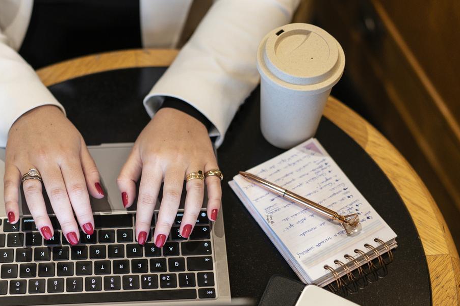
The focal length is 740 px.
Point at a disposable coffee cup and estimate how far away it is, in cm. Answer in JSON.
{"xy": [296, 81], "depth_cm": 71.7}
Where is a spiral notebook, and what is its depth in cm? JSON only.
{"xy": [309, 227], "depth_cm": 76.6}
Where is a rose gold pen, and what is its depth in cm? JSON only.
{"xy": [311, 204], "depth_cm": 77.1}
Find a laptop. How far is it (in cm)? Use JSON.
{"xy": [57, 268], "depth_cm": 73.1}
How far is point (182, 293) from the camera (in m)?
0.719
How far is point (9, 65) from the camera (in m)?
0.834
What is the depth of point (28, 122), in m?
0.804
